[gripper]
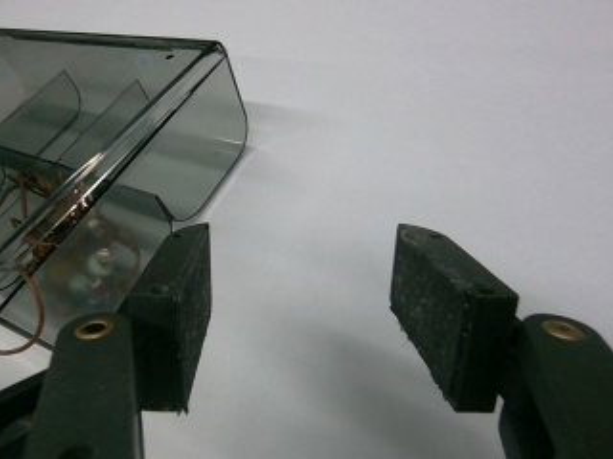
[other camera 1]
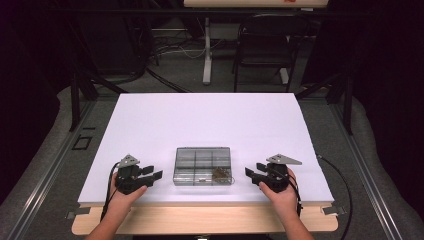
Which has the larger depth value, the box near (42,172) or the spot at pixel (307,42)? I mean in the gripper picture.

the spot at pixel (307,42)

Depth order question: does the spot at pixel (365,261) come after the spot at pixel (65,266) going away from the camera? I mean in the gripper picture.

yes

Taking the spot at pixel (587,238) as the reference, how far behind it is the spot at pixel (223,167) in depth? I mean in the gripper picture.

3.9 cm

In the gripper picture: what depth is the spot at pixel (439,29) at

22.4 cm

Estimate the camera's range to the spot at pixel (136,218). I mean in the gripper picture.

14.1 cm

